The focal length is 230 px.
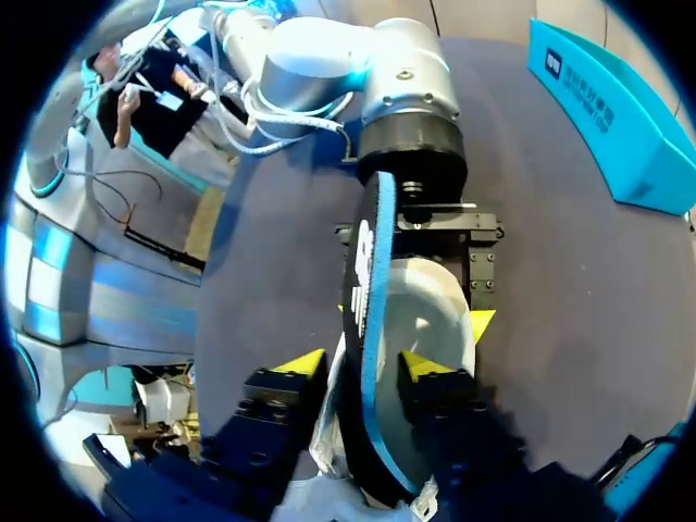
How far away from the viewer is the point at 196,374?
28.1 cm

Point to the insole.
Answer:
(370,327)

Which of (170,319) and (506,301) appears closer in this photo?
(506,301)

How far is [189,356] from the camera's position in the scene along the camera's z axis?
1.814 ft

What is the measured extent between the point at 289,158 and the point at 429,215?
0.930 feet

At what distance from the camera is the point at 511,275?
0.188m

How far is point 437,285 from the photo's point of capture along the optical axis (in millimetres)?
104

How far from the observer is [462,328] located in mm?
103

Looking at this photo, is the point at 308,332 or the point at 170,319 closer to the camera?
the point at 308,332

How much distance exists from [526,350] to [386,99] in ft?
0.834

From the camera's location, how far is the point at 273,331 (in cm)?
25.3

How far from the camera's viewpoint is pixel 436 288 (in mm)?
104

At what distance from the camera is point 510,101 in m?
0.239

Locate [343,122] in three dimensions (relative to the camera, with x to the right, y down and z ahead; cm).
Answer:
(-3.3, -24.0, 32.3)

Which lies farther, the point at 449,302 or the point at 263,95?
the point at 263,95

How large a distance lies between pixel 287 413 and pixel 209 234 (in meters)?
2.015

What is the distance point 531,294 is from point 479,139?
0.667 ft

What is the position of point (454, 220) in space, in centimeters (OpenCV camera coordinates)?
(6.6, -3.4, 15.4)
